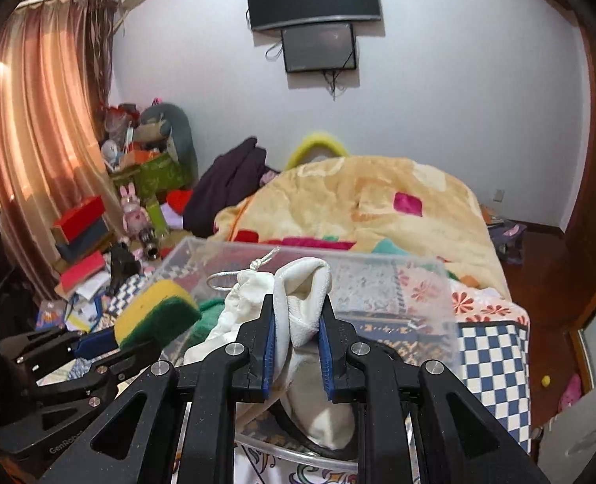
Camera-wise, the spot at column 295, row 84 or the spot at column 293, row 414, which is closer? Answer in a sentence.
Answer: Between the spot at column 295, row 84 and the spot at column 293, row 414, the one closer to the camera is the spot at column 293, row 414.
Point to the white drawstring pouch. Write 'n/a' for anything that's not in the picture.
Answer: column 304, row 298
